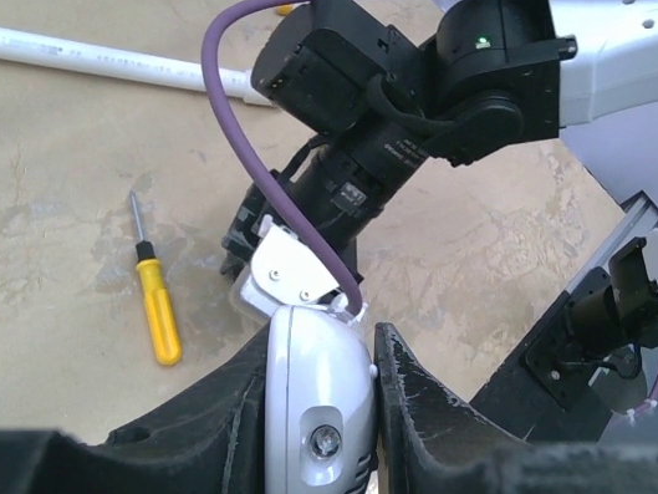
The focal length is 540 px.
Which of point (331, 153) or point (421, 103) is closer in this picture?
point (421, 103)

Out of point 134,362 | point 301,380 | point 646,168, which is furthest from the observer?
point 646,168

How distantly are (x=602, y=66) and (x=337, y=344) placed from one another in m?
0.233

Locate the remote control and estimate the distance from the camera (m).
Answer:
(316,432), 0.089 m

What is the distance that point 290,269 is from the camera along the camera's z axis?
28.6 centimetres

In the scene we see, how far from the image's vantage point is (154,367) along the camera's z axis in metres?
0.403

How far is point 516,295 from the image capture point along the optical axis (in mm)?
572

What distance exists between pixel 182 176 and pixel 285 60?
0.235m

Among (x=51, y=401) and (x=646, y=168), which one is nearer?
(x=51, y=401)

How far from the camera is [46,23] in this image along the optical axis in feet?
1.672

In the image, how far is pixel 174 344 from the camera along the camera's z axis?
400 millimetres

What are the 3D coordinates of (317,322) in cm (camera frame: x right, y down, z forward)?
(-0.2, 1.3, 9.5)

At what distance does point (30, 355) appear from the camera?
0.378 meters

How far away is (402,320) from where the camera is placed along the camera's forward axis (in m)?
0.501

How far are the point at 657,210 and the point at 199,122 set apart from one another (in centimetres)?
65.2

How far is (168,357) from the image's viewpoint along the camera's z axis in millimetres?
396

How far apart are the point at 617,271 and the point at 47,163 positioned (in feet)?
1.692

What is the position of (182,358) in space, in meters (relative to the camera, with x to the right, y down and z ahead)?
(-0.111, 0.085, 0.413)
